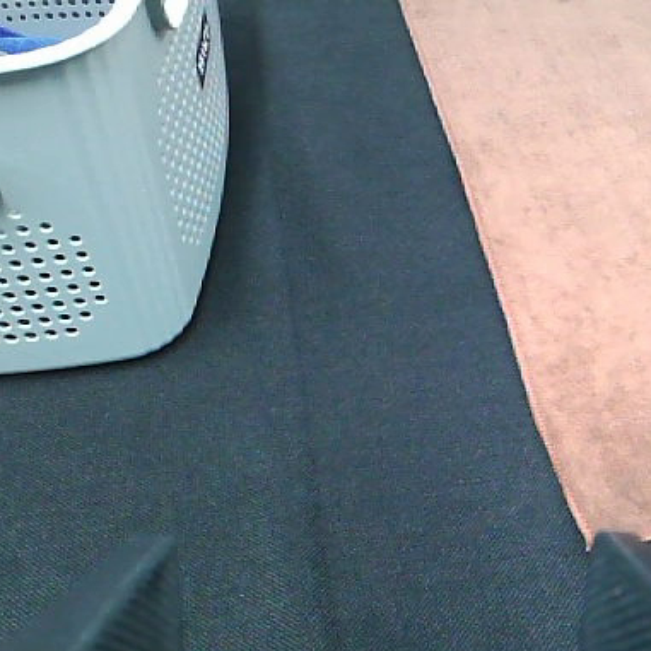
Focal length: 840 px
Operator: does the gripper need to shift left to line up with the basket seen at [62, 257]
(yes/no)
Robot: yes
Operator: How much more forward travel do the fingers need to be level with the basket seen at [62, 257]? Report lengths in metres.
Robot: 0.292
